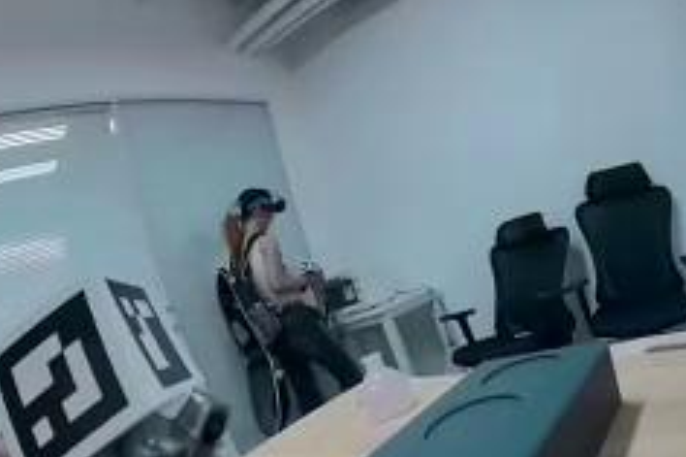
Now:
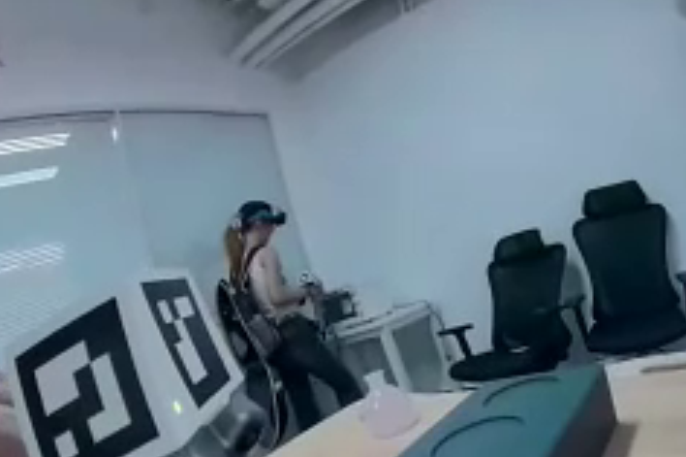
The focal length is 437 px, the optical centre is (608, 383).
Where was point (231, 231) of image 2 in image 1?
[230, 219]
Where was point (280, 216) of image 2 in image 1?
[279, 203]
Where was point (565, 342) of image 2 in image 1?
[568, 326]
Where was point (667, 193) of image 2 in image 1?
[671, 175]
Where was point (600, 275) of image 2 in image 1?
[603, 258]
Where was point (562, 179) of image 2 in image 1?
[565, 164]
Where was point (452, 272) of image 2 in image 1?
[454, 257]
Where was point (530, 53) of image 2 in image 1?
[530, 35]
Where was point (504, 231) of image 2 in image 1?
[506, 215]
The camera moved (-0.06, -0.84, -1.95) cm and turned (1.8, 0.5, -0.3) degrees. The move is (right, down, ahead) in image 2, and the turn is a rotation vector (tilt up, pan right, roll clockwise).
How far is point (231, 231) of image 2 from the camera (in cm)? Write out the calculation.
Same point in image 1: (230, 219)
Lens distortion: too large to triangulate
Depth by eye ~ 175.7 cm
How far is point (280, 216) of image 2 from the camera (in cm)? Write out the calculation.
Same point in image 1: (279, 203)
Lens distortion: too large to triangulate
Depth by eye ~ 195.2 cm
